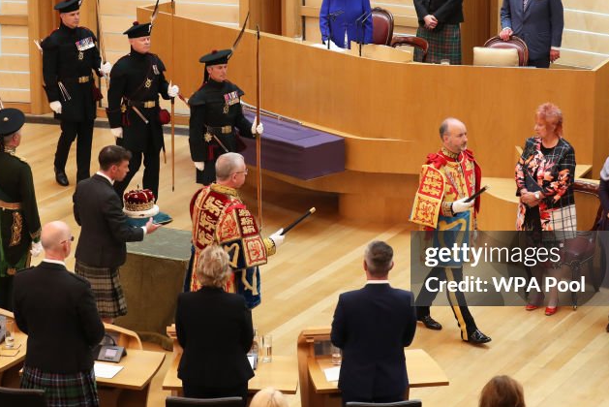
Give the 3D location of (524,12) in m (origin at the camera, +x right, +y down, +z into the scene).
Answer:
(1.78, -1.55, 23.22)

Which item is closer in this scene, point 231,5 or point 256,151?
point 256,151

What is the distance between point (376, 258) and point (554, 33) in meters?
10.1

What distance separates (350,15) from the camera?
24118mm

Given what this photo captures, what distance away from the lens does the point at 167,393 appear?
16.8 meters

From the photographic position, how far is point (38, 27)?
94.9 ft

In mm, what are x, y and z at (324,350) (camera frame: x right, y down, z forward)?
(105, 756, 14779)

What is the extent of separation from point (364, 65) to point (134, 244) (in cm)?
464

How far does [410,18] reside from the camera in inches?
1017

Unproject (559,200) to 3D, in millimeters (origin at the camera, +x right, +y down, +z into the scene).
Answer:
(1605, -21, 18059)

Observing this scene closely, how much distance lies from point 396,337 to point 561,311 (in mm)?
5891

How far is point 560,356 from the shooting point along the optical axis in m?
17.7

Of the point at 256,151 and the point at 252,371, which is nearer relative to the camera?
the point at 252,371

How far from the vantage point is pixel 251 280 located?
1632 cm

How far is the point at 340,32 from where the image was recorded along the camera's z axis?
79.6 ft

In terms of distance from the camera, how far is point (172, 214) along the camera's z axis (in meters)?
23.0

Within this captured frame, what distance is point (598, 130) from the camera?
21159 millimetres

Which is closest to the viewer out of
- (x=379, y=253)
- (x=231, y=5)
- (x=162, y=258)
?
(x=379, y=253)

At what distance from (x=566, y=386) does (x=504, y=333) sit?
1568mm

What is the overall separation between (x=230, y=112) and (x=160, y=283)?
3.52 metres

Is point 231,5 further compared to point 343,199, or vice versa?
point 231,5

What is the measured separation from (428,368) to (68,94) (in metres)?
9.92

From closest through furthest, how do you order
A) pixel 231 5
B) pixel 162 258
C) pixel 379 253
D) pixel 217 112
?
pixel 379 253, pixel 162 258, pixel 217 112, pixel 231 5
